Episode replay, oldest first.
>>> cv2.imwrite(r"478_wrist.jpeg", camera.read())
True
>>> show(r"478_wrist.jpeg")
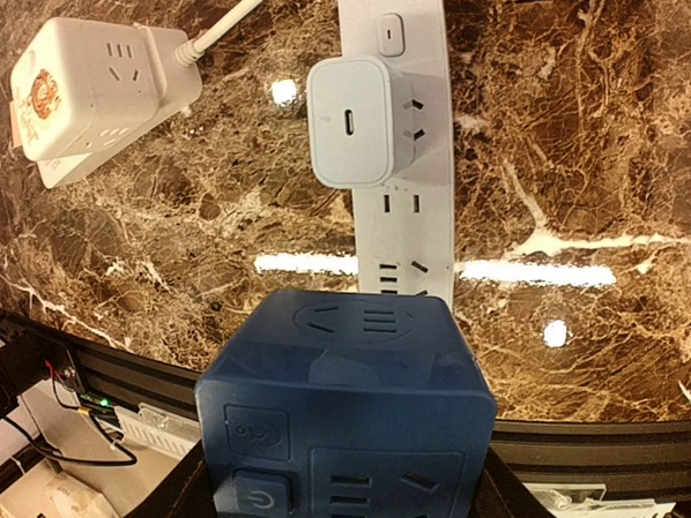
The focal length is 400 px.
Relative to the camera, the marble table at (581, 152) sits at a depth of 0.155 m.
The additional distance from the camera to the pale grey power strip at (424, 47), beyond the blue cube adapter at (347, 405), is 0.070 m.
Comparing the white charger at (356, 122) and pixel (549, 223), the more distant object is pixel (549, 223).
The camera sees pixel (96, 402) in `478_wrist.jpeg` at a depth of 0.380 m.
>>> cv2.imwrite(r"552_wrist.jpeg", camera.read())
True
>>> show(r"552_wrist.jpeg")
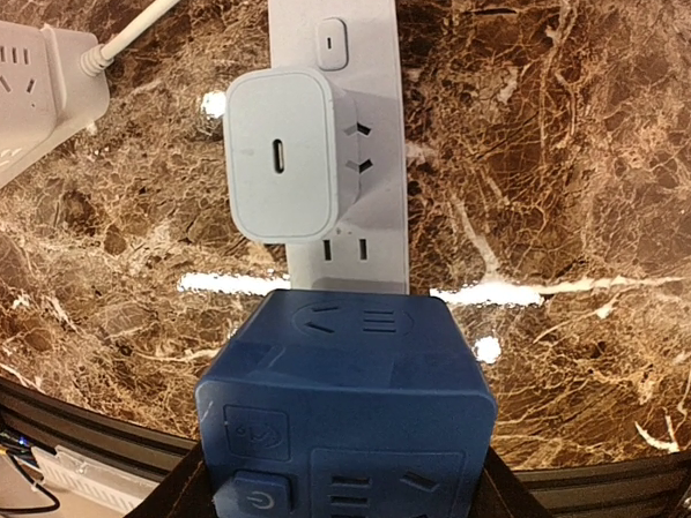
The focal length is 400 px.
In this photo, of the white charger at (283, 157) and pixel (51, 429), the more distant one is pixel (51, 429).
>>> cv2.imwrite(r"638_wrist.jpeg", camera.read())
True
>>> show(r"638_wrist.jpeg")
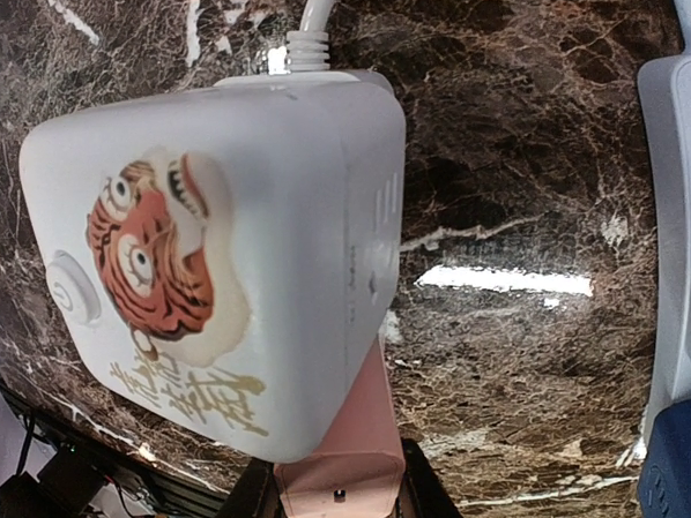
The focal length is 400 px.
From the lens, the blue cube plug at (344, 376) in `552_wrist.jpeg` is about 0.073 m away.
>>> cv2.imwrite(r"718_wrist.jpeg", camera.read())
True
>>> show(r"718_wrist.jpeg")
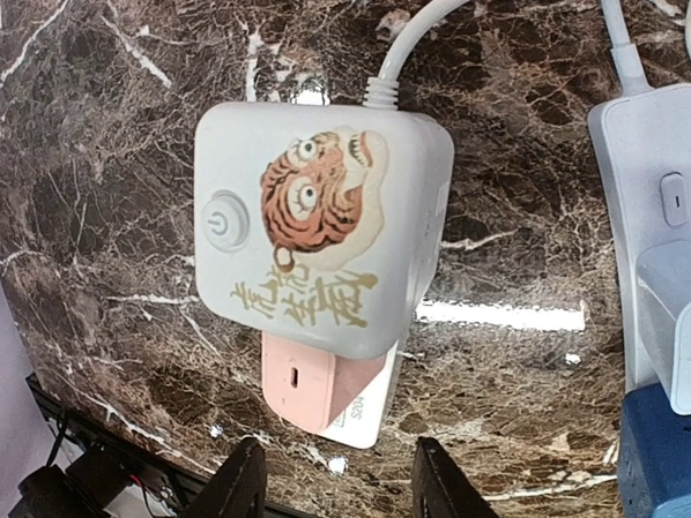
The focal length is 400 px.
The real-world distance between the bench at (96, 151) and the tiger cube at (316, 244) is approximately 0.223 m.
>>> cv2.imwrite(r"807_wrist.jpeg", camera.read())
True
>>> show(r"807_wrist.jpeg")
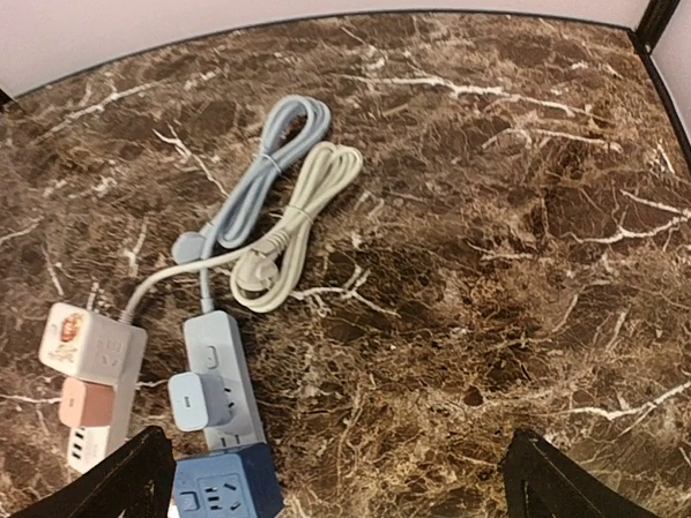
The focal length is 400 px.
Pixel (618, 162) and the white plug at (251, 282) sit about 0.388 m from each other.
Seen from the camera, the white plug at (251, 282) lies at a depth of 0.306 m.
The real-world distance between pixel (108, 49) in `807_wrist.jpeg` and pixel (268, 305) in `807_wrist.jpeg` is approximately 0.539 m.
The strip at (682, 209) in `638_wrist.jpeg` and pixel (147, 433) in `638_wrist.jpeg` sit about 0.341 m from each other.
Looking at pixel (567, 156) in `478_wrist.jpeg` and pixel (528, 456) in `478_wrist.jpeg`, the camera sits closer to pixel (567, 156) in `478_wrist.jpeg`.
